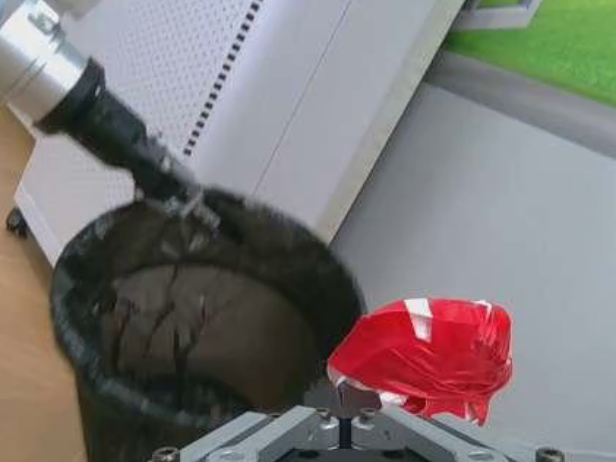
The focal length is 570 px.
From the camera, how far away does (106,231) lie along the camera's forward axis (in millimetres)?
440

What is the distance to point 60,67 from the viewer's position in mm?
393

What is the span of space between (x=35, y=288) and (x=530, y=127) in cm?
99.2

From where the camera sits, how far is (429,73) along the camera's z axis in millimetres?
1327

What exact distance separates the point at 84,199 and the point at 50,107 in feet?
1.936

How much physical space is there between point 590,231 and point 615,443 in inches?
14.77

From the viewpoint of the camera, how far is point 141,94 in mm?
890

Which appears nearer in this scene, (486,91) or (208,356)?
(208,356)

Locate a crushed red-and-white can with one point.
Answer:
[422,353]

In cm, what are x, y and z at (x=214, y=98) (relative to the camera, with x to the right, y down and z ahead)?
(-12.4, -17.5, 76.7)

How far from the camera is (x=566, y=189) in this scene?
1084mm

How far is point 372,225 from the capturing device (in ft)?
4.502

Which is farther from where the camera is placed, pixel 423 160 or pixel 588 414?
pixel 423 160

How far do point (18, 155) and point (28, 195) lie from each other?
1.806 ft

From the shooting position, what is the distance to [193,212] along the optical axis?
0.476 metres

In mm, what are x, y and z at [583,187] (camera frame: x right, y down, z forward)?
(514, -80, 1064)

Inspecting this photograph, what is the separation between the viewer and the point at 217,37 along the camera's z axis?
0.777 meters
